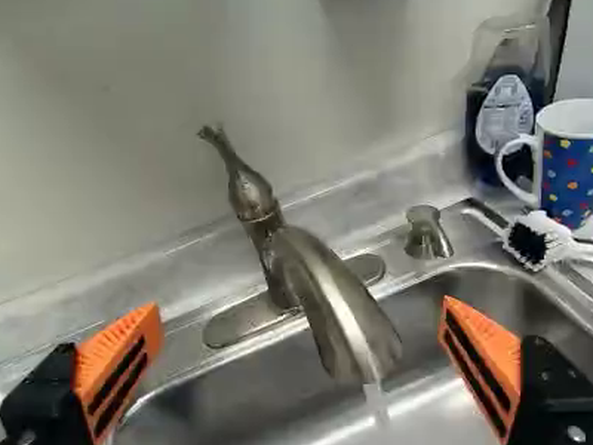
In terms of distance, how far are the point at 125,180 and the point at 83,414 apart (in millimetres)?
363

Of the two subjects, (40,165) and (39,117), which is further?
(40,165)

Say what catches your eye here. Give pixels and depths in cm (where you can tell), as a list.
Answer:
- blue spotted mug [578,169]: 38.8 cm
- faucet [319,300]: 22.2 cm
- metal pump [426,236]

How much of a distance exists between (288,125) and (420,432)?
0.470 meters

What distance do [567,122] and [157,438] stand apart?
624mm

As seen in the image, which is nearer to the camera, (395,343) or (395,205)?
(395,343)

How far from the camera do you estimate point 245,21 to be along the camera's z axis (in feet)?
1.237

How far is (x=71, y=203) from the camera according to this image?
1.410 ft

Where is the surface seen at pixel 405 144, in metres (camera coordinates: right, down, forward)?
(0.161, -0.115, 0.523)

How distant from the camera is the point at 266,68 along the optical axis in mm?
410

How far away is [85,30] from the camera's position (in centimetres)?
34.1

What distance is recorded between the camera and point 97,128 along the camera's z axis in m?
0.391

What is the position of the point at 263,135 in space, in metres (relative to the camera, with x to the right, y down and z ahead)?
(-0.043, -0.111, 0.455)

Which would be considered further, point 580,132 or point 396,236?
point 396,236

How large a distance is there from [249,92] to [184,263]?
24.6cm

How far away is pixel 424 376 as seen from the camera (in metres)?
0.530

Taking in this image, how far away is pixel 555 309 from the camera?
1.285 feet

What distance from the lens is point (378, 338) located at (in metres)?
0.209
